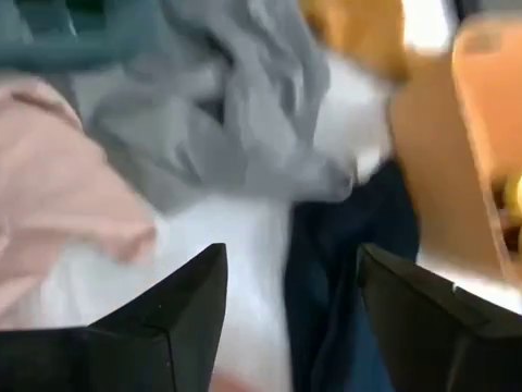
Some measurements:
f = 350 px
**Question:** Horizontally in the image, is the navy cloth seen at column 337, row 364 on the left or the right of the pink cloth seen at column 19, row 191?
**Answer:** Right

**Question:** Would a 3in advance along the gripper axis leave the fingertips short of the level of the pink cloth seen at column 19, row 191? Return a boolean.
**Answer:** True

